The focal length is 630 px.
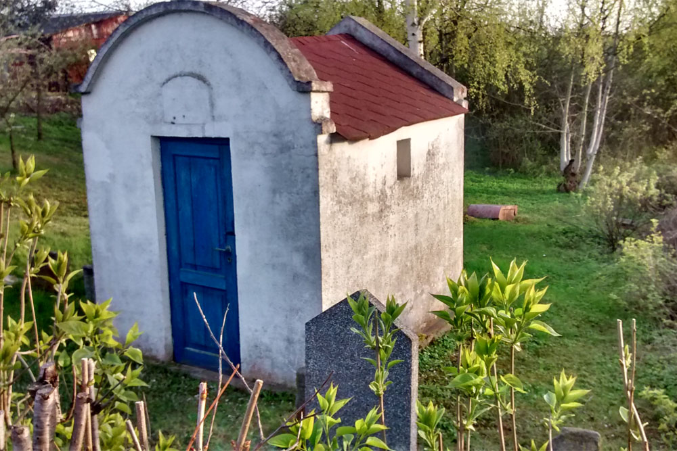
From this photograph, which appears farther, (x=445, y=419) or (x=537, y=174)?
(x=537, y=174)

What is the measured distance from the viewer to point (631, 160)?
71.2 ft

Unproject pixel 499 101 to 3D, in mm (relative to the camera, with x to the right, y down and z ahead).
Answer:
(6051, -4643, 23484)

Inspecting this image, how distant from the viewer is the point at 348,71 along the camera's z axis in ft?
25.5

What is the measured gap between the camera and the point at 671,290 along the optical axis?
770cm

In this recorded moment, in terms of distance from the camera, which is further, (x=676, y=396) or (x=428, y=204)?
(x=428, y=204)

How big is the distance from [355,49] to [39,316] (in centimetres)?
582

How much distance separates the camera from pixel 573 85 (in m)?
22.2

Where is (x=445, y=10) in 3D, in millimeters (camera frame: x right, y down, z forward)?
(2520, -5056, 14719)

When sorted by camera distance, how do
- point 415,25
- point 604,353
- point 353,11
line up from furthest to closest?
1. point 353,11
2. point 415,25
3. point 604,353

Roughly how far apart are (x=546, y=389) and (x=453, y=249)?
2.45 m

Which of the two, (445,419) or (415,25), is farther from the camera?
(415,25)

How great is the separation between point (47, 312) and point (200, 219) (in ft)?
12.4

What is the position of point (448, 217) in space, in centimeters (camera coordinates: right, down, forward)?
(146, -11, 830)

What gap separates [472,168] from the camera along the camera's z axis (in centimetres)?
2359

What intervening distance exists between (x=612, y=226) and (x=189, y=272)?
8490 millimetres

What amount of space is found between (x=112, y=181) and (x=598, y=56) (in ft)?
47.4

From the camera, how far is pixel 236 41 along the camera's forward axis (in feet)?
19.5

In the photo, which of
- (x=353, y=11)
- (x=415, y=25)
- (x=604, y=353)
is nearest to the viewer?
(x=604, y=353)

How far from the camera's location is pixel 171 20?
6258 mm

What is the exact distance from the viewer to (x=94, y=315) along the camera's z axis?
2.41m

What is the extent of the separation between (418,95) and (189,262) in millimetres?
3556

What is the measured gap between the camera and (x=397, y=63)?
29.3 ft
